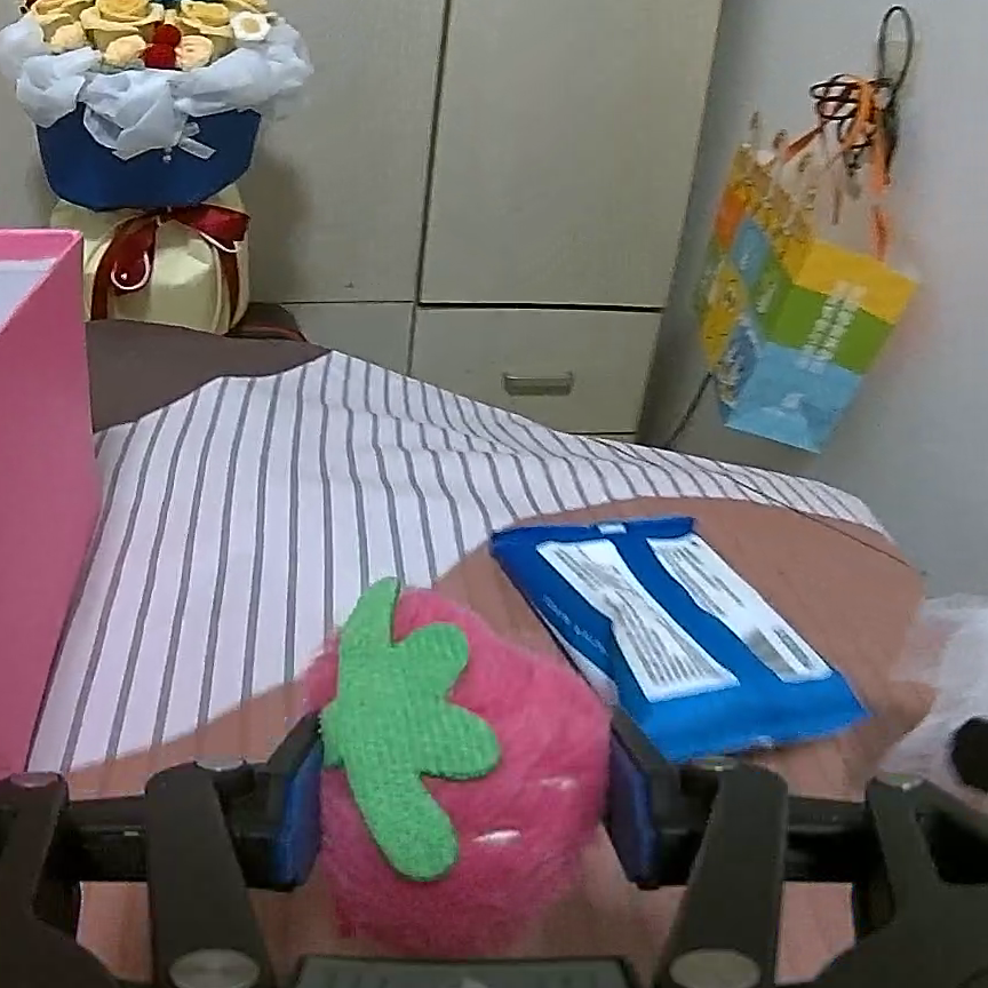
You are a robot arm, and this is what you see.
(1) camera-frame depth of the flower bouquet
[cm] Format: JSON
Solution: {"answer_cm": 56.8}
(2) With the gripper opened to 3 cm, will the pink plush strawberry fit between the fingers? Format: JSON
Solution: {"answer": false}
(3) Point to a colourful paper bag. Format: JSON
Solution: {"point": [803, 334]}
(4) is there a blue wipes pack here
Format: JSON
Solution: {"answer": true}
